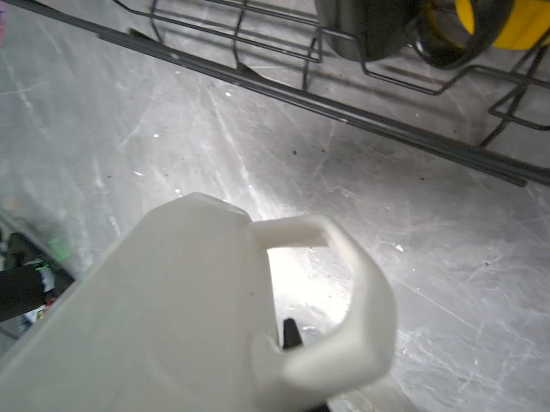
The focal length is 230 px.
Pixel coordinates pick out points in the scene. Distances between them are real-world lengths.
The spot at pixel (493,140) and the spot at pixel (524,70) are 4.8 cm apart.
The distance of the spot at pixel (510,59) from the spot at pixel (340,269) is about 19.8 cm.
The camera is separated from the spot at pixel (493,140) by 17.6 cm.
The depth of the spot at pixel (510,59) is 16.8 cm.
